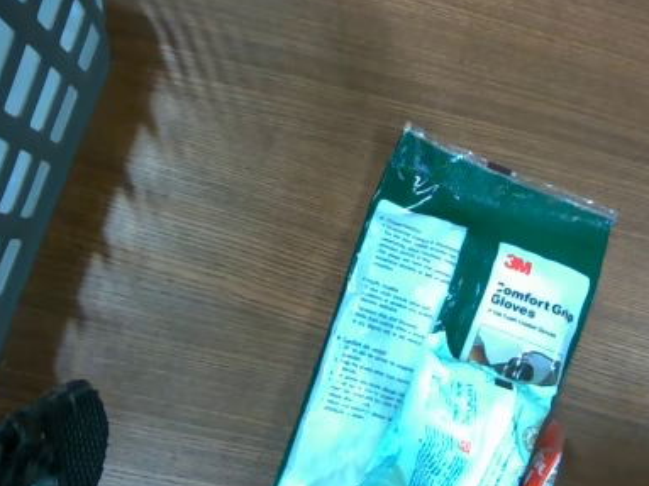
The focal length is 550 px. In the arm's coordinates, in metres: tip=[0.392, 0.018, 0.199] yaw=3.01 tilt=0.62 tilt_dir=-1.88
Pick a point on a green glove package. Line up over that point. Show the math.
Green glove package: pixel (477, 266)
Going straight down, the gripper lands at: (344, 335)
Offset right in the picture: about 0.072 m
Offset up in the picture: about 0.037 m
Picture right, in the arm's axes = (cos(yaw), sin(yaw)) = (cos(3.01), sin(3.01)) = (-0.991, 0.131)
Picture up, in the arm's axes = (-sin(yaw), cos(yaw)) = (-0.131, -0.991)
Move = offset right * picture right + offset up * picture up = 0.072 * (-0.991, 0.131) + 0.037 * (-0.131, -0.991) = (-0.076, -0.027) m
Target = tip + move = (0.392, 0.018) + (-0.076, -0.027) = (0.316, -0.009) m
Distance to move = sqrt((-0.076)^2 + (-0.027)^2) = 0.081 m
Lined up before the move (within 0.02 m)? 0.081 >= 0.02, so no
